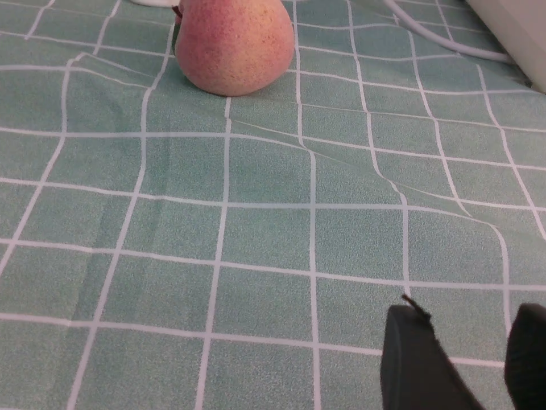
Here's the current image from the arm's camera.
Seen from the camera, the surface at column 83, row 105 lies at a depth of 28.4 centimeters.
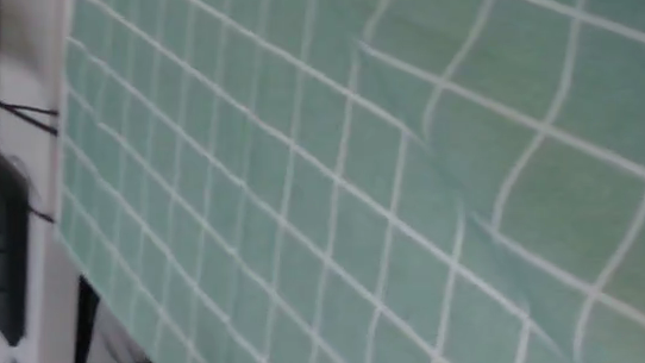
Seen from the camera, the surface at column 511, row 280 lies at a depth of 37.7 centimeters.
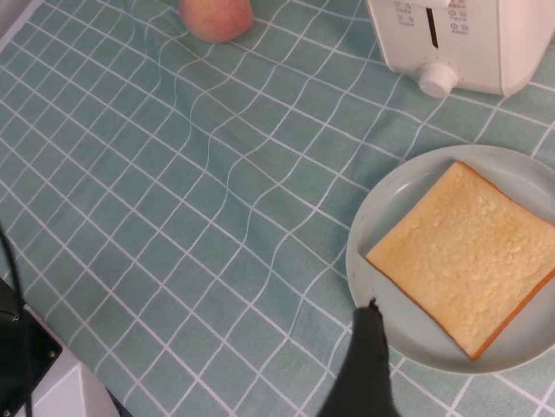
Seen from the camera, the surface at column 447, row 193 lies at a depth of 42.0 centimeters.
